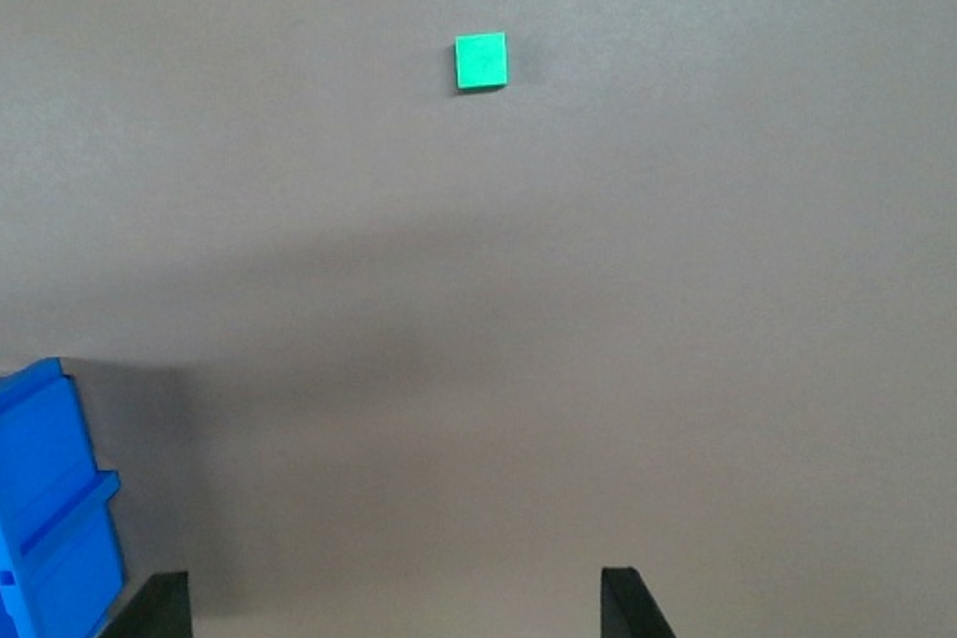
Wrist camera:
Distance the end effector must still advance to draw level with the green cube at x=480, y=54?
361 millimetres
Is the green cube at x=480, y=54 found on the right side of the jaws from the camera's view?
Yep
